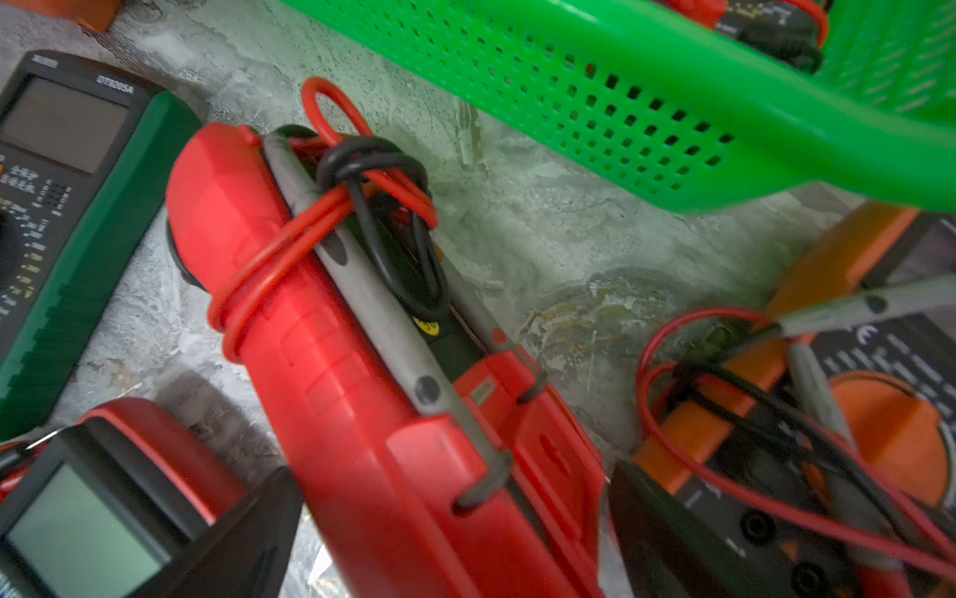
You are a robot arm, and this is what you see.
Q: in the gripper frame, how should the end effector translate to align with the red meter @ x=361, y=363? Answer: left by 2.4 centimeters; up by 3.9 centimeters
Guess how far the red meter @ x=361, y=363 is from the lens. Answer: 7.9 centimeters
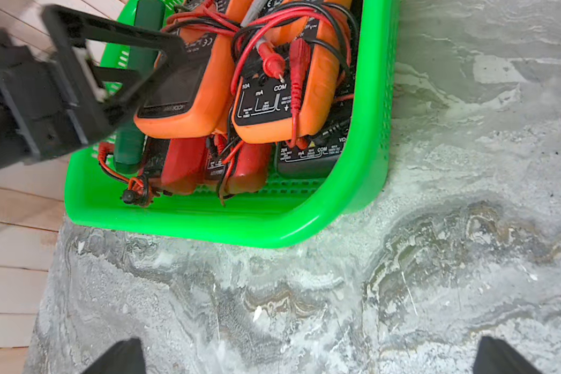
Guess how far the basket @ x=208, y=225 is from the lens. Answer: 22.5 centimeters
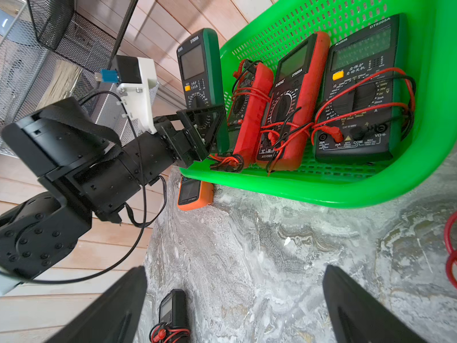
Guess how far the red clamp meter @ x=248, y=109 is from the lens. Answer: 32.0 centimeters
